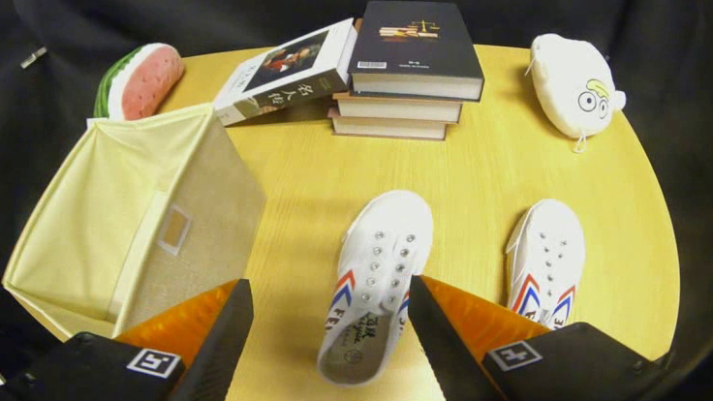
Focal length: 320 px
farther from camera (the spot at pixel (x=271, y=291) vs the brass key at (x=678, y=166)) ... brass key not found
white shoe visible ... yes
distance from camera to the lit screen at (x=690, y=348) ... no lit screen in this image
